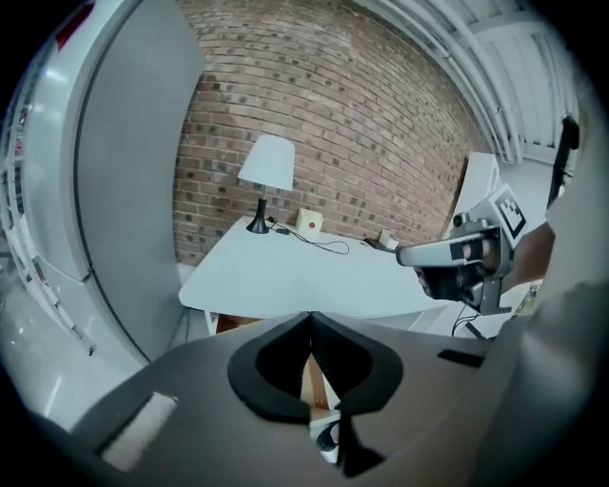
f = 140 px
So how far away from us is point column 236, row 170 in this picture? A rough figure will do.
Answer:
About 64 centimetres.
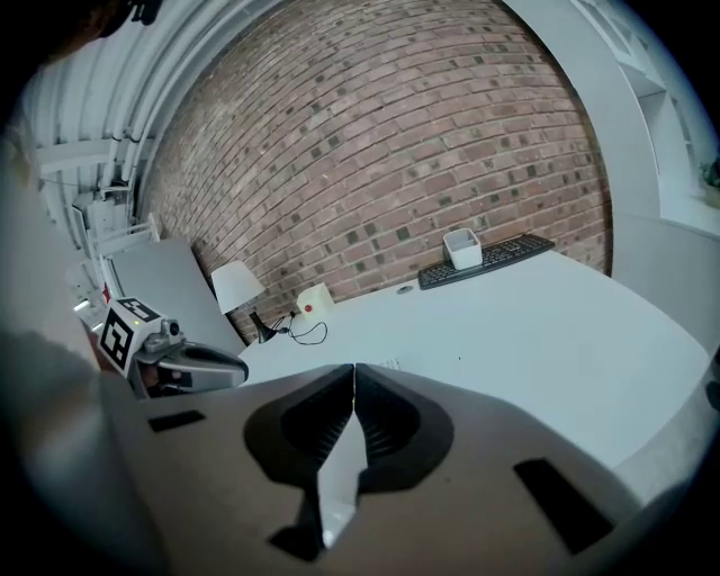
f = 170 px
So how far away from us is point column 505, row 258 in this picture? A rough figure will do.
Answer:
About 40 centimetres.
